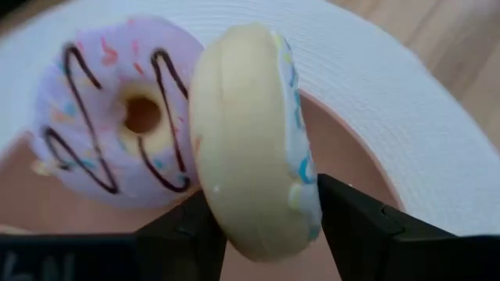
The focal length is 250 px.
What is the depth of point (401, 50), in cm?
17.6
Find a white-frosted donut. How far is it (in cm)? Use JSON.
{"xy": [254, 144], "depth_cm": 6.7}
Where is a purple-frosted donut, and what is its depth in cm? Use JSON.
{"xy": [118, 117], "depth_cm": 9.8}
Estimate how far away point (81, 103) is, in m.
0.09
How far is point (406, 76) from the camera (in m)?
0.17
